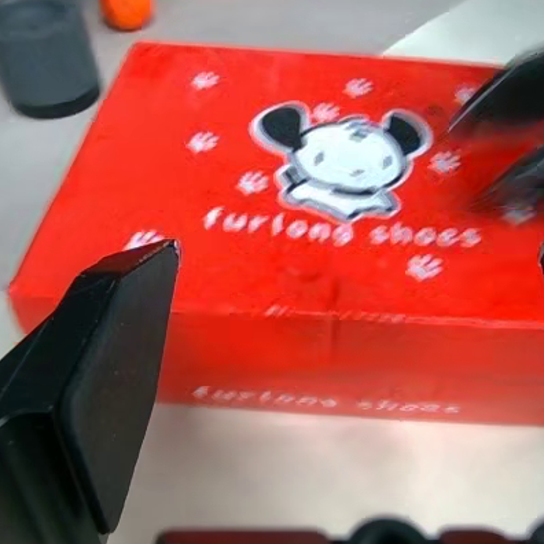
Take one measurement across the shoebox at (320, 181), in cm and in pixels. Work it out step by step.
Actual size ≈ 16.4 cm
Edges: (305, 411), (329, 56)
Apparent size = √((329 - 305)² + (411 - 56)²) = 356 px
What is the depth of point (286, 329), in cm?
17.6
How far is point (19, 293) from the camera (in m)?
0.170
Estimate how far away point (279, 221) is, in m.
0.195
